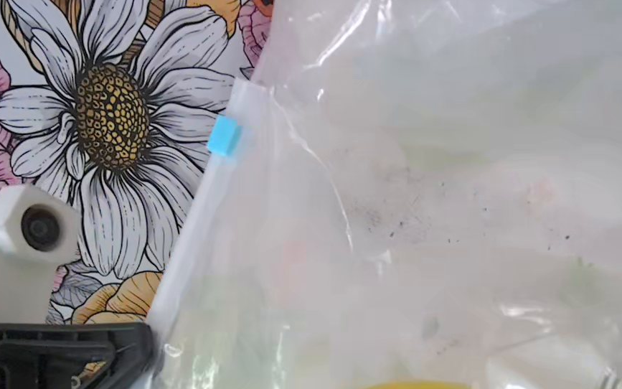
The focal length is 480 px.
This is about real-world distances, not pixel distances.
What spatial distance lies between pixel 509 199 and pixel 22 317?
289 mm

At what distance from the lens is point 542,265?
0.29 metres

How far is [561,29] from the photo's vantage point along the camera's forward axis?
13.08 inches

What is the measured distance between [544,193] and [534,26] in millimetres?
117

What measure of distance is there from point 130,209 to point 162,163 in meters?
0.06

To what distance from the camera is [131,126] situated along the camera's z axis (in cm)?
60.6

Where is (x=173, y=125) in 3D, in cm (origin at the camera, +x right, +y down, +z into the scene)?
(-16.1, -7.0, 62.9)

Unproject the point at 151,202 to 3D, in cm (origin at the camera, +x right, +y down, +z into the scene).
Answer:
(-19.3, 1.6, 62.9)

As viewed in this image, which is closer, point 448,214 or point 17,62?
point 448,214

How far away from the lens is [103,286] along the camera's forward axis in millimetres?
617

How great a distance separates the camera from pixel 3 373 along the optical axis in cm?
20.4

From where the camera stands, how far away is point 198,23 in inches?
24.51

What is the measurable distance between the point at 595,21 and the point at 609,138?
7.7 centimetres

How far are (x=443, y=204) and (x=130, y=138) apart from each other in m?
0.40

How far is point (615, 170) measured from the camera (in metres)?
0.27

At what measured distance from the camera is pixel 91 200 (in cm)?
59.6

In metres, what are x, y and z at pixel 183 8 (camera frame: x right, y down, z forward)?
(-0.138, -0.186, 0.613)

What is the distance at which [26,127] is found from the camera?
0.56 metres

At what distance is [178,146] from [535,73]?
1.423ft
